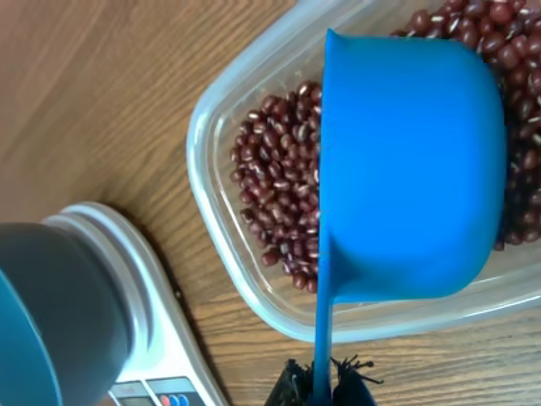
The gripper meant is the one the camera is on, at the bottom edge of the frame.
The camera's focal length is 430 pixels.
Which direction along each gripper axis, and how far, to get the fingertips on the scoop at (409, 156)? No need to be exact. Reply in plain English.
The fingertips will meet the scoop at (409, 156) after a gripper-frame move of 2 centimeters to the right, 5 centimeters up and 3 centimeters forward.

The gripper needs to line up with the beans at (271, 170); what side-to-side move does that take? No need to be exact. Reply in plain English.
3 centimeters to the left to line up with the beans at (271, 170).

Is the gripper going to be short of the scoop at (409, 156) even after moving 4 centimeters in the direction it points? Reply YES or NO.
NO

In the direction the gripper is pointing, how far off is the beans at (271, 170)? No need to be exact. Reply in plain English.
Roughly 10 centimeters.

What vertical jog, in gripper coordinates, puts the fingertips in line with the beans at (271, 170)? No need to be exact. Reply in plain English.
The TCP, moving up or down in the tool frame to center on the beans at (271, 170), needs to go 2 centimeters up.

